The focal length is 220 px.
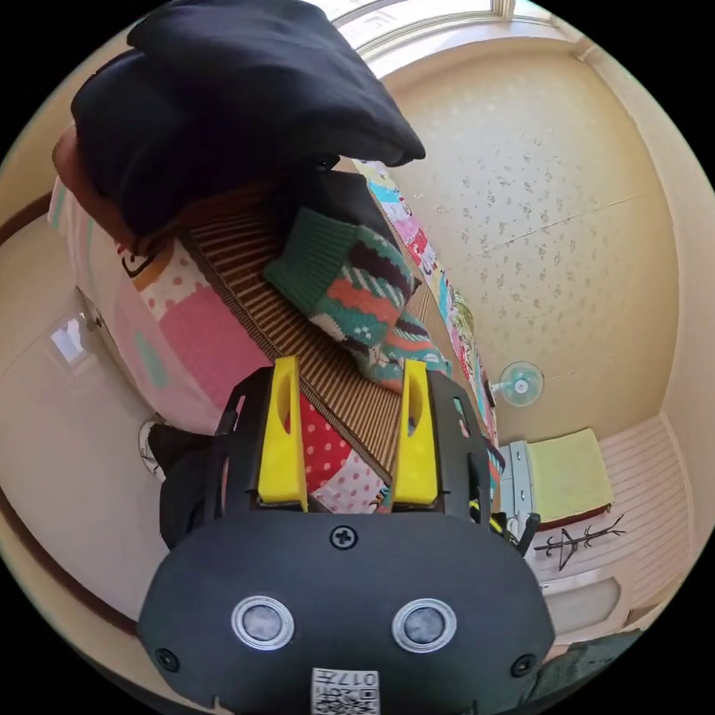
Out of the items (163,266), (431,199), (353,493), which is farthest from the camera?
(431,199)

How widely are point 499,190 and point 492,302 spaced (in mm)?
1062

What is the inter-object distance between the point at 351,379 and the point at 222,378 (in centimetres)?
20.9

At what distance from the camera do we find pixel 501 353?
2.146 m

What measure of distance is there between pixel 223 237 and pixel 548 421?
353.0 cm

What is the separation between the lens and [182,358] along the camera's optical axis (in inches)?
8.04

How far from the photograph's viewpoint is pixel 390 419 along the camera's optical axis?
0.431m

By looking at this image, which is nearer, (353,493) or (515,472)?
(353,493)

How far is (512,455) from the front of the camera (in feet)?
8.296

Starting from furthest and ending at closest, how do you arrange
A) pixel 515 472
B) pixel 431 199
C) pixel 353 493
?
pixel 515 472, pixel 431 199, pixel 353 493

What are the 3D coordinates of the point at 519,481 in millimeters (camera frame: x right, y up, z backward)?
(2095, -1572, -2187)

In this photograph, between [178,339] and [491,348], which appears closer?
[178,339]

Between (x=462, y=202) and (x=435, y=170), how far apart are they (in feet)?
1.233

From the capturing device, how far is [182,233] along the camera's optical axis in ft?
0.707

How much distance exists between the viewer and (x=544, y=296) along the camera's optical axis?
1.673 metres

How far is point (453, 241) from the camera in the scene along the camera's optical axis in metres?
1.804

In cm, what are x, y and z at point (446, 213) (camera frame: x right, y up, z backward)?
(79.8, 128.9, -168.4)

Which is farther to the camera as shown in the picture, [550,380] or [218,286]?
[550,380]

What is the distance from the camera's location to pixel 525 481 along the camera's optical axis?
212.3 centimetres

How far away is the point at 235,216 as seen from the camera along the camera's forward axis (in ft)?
0.939

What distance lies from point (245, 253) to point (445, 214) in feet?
6.682

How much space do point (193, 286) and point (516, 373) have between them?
2.446 m

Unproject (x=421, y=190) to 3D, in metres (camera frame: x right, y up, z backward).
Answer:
(0.571, 1.494, -1.643)
